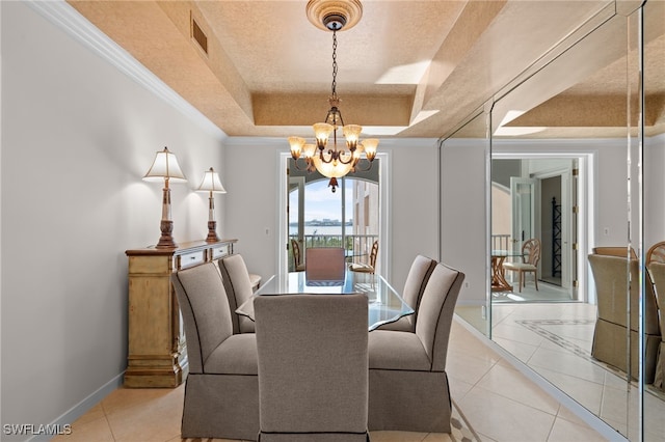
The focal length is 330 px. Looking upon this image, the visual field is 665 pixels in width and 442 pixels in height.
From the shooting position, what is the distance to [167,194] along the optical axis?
113 inches

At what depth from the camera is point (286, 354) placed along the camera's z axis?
1422mm

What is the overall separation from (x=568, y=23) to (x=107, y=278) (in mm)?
3576

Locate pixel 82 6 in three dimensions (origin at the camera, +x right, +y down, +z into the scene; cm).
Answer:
(-144, -124, 192)

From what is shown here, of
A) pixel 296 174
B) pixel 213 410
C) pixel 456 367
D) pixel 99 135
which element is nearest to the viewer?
pixel 213 410

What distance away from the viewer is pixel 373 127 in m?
4.36

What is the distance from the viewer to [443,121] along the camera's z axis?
4.23 metres

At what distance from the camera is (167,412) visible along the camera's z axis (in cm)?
225

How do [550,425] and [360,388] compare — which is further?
[550,425]

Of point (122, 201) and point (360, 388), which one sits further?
point (122, 201)

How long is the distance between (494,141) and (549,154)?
85 cm

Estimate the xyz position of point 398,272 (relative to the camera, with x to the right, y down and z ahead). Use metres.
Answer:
(1.01, 0.79, 5.11)

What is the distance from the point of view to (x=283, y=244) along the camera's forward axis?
517 centimetres

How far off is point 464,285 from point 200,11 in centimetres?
414

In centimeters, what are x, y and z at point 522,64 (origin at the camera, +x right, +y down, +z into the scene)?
(153, -126, 269)

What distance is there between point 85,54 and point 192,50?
0.68m

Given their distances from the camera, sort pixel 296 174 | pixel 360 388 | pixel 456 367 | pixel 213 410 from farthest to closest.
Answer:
pixel 296 174 > pixel 456 367 > pixel 213 410 > pixel 360 388

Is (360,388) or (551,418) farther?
(551,418)

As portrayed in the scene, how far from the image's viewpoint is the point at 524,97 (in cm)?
294

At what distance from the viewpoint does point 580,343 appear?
225 cm

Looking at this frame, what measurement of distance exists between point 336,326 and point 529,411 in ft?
5.94

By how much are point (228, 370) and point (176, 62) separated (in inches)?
90.0

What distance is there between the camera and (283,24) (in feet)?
8.68
